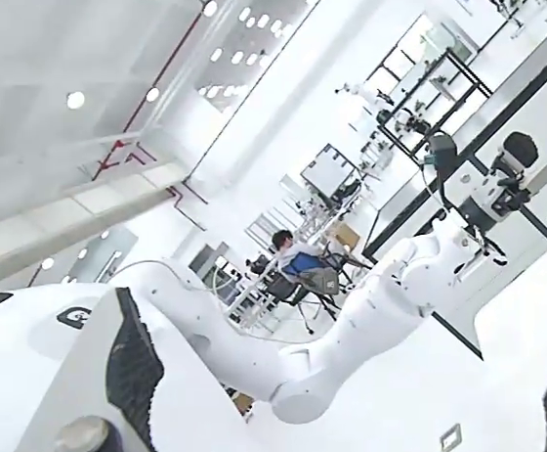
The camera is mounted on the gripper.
Report the depth value at pixel <256, 119>. (in feet)
20.4 ft

Give the depth of pixel <10, 165> relative to the camera. (in feet)
18.3 ft

Along the viewing direction, how far away is pixel <422, 54>? (in feet)
18.1 ft

Find the depth of pixel <51, 325>. (in feet)
1.4 ft

What's the depth of pixel <511, 194> in this frame? (in feet)
1.9 ft

Which one is farther, camera-wise: pixel <1, 89> or pixel <61, 158>?
pixel <61, 158>

how far away is pixel <422, 54> from pixel <61, 158>
(in feet)
14.3 ft

